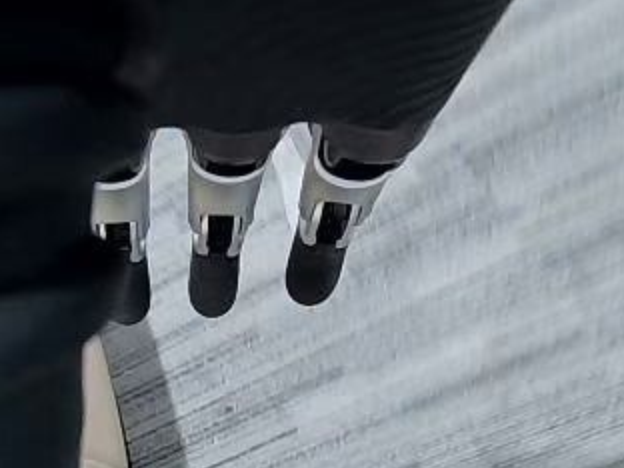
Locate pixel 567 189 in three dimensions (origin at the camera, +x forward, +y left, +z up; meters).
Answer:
(0.635, -0.224, 0.034)

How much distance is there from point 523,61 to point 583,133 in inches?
3.60

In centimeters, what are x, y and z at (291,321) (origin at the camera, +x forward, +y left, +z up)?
(66.6, 2.2, -9.4)

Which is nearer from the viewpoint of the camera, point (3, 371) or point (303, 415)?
point (3, 371)

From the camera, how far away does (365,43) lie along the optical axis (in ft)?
0.275

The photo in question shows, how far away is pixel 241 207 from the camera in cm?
16.5

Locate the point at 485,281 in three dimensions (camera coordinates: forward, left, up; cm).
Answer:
(62.8, -15.9, -4.9)

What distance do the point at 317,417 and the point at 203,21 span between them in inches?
23.38

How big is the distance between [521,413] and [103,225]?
52.7 cm

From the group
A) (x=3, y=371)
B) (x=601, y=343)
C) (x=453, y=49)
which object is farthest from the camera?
(x=601, y=343)

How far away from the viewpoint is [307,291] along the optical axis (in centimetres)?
19.4

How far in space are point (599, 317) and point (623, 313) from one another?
0.057 ft

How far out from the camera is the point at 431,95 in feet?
0.342

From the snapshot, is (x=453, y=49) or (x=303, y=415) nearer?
(x=453, y=49)

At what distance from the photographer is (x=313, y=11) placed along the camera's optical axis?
0.248ft

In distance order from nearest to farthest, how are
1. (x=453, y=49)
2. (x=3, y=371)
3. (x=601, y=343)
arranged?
(x=3, y=371) < (x=453, y=49) < (x=601, y=343)

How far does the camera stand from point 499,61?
684 millimetres

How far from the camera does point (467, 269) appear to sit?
636mm

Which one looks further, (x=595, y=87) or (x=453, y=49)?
(x=595, y=87)

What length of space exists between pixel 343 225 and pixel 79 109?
118mm

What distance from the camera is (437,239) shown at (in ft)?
2.140

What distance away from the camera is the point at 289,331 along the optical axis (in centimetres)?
66.3

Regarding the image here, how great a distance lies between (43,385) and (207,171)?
0.102 meters
